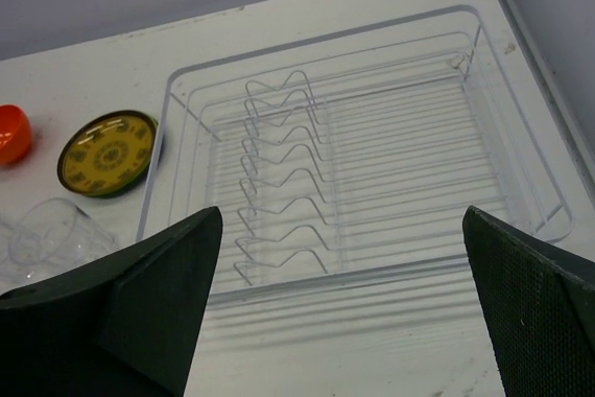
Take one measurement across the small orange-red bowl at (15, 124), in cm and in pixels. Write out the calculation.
True size ≈ 9.0 cm
Edges: (16, 107), (16, 161)
Size in pixels = 161 - 107 = 54 px
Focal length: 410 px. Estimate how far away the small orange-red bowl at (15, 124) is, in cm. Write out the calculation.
Distance = focal length × true size / size in pixels = 410 × 9.0 / 54 = 68.3 cm
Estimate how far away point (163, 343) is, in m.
0.10
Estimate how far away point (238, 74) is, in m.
0.68
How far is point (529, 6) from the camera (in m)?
0.66
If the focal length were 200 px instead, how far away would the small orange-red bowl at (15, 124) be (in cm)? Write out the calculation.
Distance = focal length × true size / size in pixels = 200 × 9.0 / 54 = 33.3 cm
